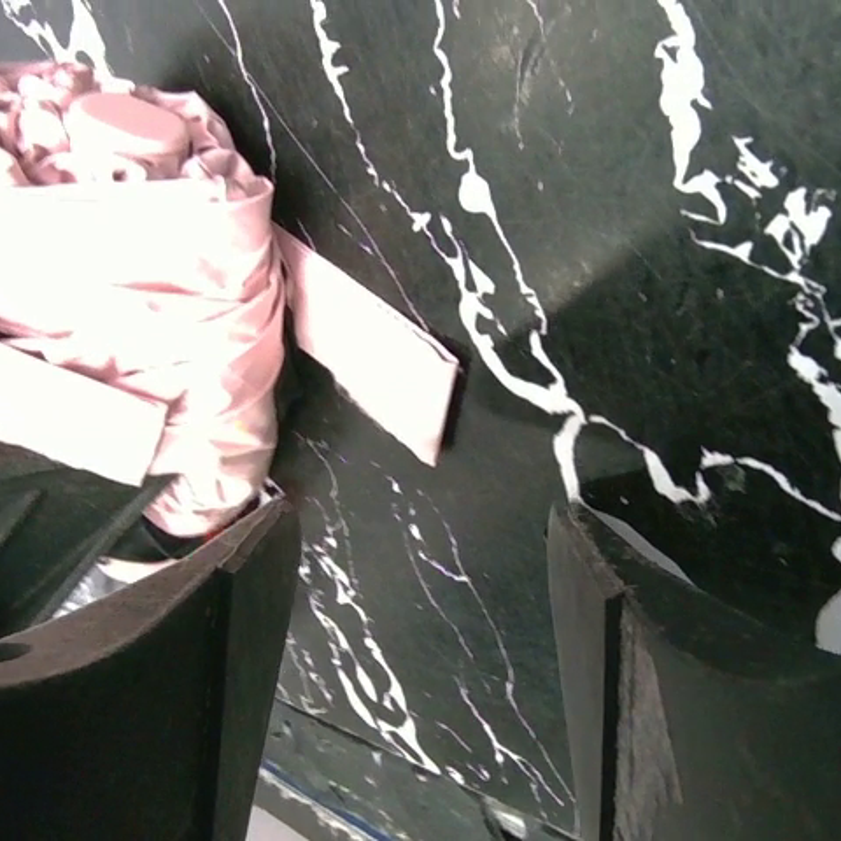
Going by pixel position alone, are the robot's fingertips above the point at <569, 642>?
Yes
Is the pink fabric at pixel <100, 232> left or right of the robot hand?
Left
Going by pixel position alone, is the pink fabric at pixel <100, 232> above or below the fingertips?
Above
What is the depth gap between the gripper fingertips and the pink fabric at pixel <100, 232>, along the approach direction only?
Approximately 0.039m
